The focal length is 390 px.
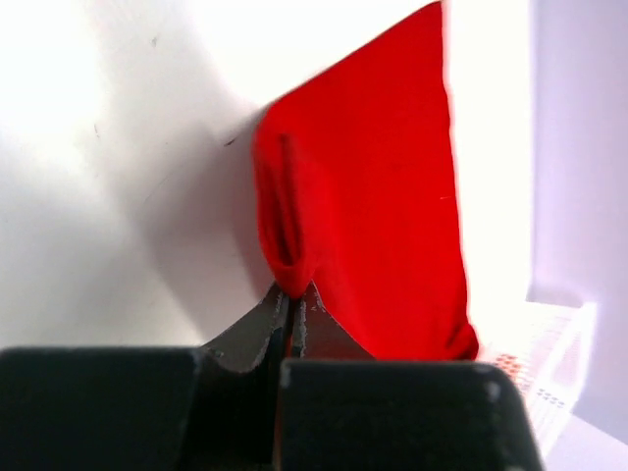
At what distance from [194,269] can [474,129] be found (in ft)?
1.11

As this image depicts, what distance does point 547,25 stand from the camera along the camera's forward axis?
428mm

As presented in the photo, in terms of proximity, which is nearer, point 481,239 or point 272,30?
point 272,30

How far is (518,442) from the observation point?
2.9cm

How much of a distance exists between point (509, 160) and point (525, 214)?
0.428 ft

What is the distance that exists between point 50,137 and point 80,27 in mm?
54

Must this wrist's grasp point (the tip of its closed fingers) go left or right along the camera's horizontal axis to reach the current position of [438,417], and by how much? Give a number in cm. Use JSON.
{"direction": "right", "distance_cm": 1.6}

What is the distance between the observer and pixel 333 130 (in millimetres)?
294

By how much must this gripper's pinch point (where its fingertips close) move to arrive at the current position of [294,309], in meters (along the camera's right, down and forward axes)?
(0.001, 0.002, -0.041)

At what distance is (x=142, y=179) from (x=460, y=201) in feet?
1.18

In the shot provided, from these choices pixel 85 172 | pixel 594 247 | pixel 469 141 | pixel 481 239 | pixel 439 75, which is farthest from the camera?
pixel 594 247

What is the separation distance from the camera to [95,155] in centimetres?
20.0

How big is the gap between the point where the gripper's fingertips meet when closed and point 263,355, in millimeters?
75

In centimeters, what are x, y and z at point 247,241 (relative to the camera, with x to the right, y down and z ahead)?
(-4.7, 0.3, 27.8)

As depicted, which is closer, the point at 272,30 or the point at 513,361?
the point at 272,30

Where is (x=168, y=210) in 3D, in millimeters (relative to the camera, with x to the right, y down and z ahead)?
(-88, -17, 233)

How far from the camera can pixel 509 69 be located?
433mm

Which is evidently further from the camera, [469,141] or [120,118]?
[469,141]

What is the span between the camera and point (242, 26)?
0.23 metres

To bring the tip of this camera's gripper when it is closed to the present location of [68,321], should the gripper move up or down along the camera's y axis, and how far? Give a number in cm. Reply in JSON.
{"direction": "down", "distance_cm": 3.0}

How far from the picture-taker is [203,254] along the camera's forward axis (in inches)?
10.15

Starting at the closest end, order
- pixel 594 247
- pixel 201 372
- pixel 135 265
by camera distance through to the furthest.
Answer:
pixel 201 372 → pixel 135 265 → pixel 594 247

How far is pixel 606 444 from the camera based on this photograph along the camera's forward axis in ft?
2.73

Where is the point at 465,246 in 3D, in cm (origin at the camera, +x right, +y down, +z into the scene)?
(19.7, 1.1, 49.4)

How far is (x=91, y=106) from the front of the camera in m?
0.19

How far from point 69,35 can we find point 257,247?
0.541 feet

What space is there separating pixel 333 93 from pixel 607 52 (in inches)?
13.16
